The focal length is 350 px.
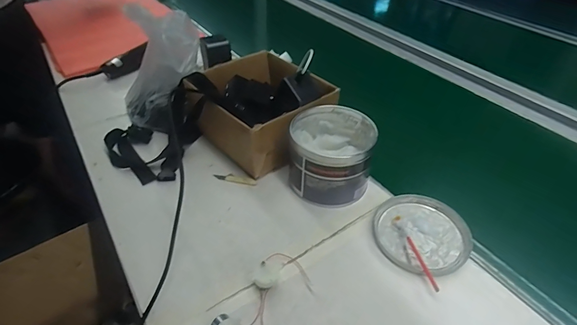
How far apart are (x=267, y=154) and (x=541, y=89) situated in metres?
2.403

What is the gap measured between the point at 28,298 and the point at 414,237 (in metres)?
0.649

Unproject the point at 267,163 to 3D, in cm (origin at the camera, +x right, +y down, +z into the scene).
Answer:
(-3.4, 0.1, 56.0)

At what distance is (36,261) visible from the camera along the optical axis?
596 millimetres

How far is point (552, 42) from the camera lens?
7.054ft

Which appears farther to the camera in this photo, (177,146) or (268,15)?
(268,15)

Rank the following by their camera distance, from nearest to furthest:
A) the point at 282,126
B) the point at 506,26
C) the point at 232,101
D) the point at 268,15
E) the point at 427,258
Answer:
the point at 427,258
the point at 282,126
the point at 232,101
the point at 268,15
the point at 506,26

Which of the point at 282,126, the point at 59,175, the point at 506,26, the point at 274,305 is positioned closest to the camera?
the point at 274,305

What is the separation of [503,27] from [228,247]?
268.6 centimetres

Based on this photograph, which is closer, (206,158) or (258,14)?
(206,158)

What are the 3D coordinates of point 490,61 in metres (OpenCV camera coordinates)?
(1.455, -0.727, 2.501)

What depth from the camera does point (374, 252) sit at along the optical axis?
466 millimetres

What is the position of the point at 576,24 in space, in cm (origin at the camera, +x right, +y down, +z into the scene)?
(167.4, -79.9, 201.2)

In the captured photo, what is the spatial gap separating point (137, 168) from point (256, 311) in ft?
1.059

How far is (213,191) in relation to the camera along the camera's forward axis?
536 millimetres

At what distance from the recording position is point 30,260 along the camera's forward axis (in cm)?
59.2

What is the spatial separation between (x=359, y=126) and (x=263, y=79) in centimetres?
24.4

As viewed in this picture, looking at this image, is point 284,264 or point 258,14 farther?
point 258,14

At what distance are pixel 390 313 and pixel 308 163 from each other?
21.4 centimetres

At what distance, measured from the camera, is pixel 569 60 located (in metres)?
2.079

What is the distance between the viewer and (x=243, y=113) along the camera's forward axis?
60.2 centimetres

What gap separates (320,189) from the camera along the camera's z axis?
0.509 m

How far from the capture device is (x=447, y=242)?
0.482 m
